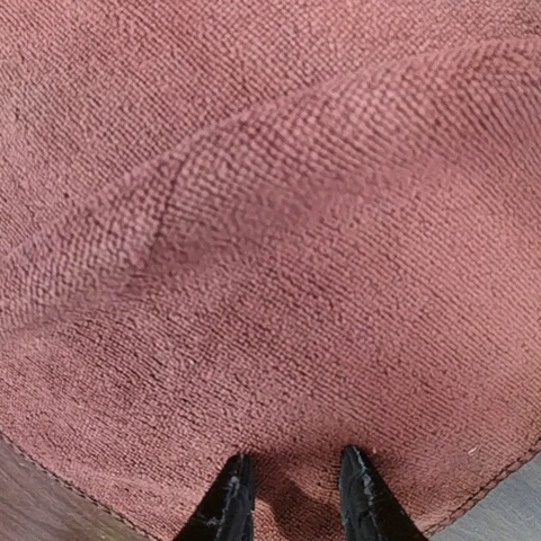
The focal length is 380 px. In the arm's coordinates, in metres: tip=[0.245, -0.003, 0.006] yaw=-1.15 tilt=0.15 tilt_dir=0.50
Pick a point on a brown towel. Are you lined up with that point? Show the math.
Brown towel: pixel (281, 230)
Going straight down, the gripper lands at: (299, 472)
Offset right in the picture ≈ -0.002 m
Offset up in the picture ≈ 0.064 m
Picture right, in the arm's axes = (cos(yaw), sin(yaw)) = (cos(-1.15), sin(-1.15)) = (0.408, -0.913)
Picture up, in the arm's axes = (-sin(yaw), cos(yaw)) = (0.913, 0.408)
Move = offset right × picture right + offset up × picture up = -0.002 × (0.408, -0.913) + 0.064 × (0.913, 0.408) = (0.058, 0.028) m
Goal = tip + move = (0.245, -0.003) + (0.058, 0.028) = (0.303, 0.025) m
Distance to move = √(0.058² + 0.028²) = 0.064 m
Lined up (within 0.02 m)? 0.064 ≥ 0.02, so no
